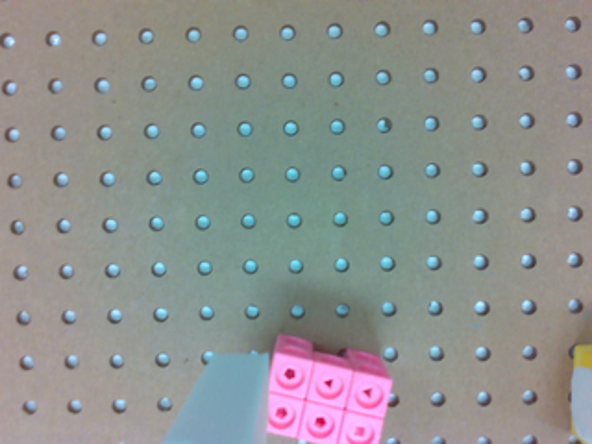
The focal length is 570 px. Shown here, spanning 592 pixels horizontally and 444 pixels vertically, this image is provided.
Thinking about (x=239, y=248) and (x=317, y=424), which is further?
(x=239, y=248)

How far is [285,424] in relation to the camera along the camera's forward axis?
270mm

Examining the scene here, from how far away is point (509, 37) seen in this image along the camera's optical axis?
0.973 feet

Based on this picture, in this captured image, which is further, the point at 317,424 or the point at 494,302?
the point at 494,302

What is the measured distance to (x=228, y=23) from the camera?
0.30 m

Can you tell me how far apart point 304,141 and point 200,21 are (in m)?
0.08

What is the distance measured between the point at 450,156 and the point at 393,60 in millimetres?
59

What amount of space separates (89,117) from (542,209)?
0.24 metres

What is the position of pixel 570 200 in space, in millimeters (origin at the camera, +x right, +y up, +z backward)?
(144, 11, -301)

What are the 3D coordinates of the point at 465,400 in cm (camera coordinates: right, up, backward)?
(9.0, -9.7, -30.7)

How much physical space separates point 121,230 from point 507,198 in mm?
205

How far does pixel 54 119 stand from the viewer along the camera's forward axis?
30.0 cm

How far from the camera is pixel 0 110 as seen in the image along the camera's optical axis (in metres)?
0.30

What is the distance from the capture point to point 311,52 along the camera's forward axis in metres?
0.30

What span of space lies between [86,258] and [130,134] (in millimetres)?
70

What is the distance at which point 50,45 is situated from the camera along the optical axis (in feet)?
0.98

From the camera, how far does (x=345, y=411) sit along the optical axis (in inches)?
10.59

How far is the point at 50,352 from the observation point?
307 millimetres

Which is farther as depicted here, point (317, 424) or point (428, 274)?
point (428, 274)

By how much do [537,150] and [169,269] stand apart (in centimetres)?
20.4

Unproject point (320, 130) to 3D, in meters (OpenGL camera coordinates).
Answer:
(0.013, 0.048, -0.300)
